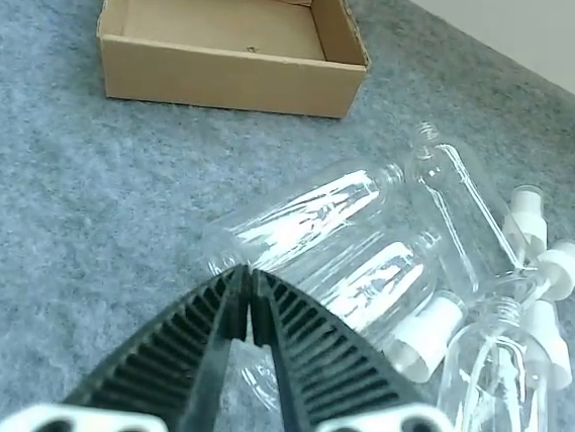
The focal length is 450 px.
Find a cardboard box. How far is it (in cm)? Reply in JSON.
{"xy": [221, 77], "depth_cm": 26.2}
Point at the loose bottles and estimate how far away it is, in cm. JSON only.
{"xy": [312, 220], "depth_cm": 24.3}
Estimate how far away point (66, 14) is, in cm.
30.9
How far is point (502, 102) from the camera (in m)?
0.358
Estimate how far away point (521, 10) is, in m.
0.385
